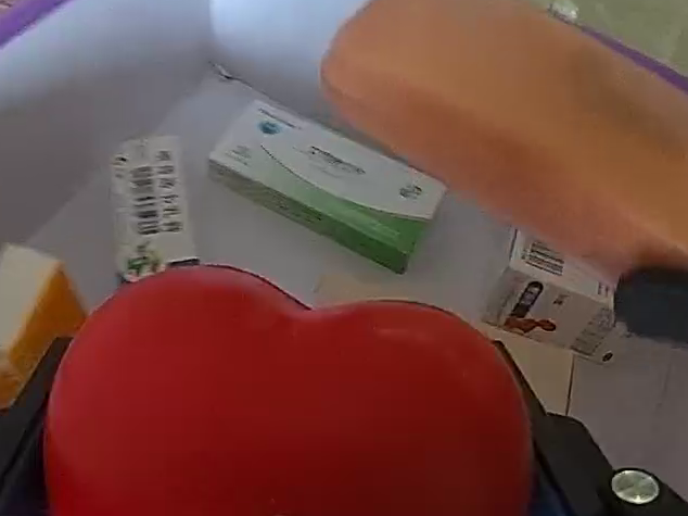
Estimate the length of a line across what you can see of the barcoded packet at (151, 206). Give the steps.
Actual size ≈ 3.1 cm
Opposite edges: (115, 213), (188, 201)
Size in pixels = sqrt((188 - 115)^2 + (213 - 201)^2) = 74 px
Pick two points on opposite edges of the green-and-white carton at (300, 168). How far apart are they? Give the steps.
Actual size ≈ 10.2 cm
Opposite edges: (229, 131), (423, 232)
Size in pixels = sqrt((423 - 229)^2 + (232 - 131)^2) = 219 px
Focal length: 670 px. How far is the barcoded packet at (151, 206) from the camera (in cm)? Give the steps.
Depth = focal length * actual size / size in pixels = 670 * 3.1 / 74 = 28.1 cm
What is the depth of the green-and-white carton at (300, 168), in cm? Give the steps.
Depth = focal length * actual size / size in pixels = 670 * 10.2 / 219 = 31.2 cm
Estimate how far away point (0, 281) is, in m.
0.195
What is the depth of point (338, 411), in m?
0.067
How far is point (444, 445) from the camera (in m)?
0.068
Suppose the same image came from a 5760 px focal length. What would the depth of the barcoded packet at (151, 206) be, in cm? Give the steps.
Depth = focal length * actual size / size in pixels = 5760 * 3.1 / 74 = 241.3 cm
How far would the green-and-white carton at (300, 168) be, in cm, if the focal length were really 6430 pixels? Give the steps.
Depth = focal length * actual size / size in pixels = 6430 * 10.2 / 219 = 299.5 cm
